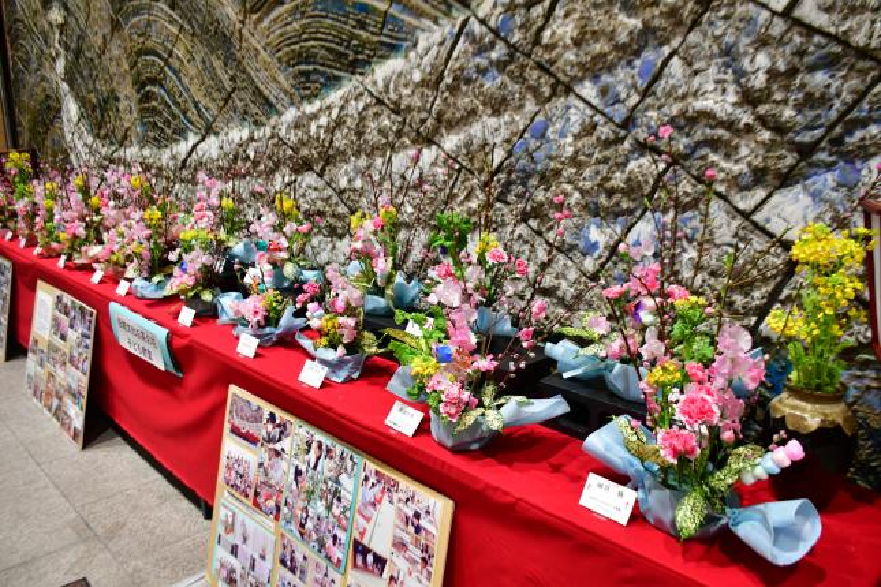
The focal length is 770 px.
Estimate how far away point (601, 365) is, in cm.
204.8
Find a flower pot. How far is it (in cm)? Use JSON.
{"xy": [817, 441], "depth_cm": 160.1}
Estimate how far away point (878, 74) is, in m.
1.79
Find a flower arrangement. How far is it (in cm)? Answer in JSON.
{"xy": [822, 305], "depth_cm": 158.0}
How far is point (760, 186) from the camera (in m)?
2.00
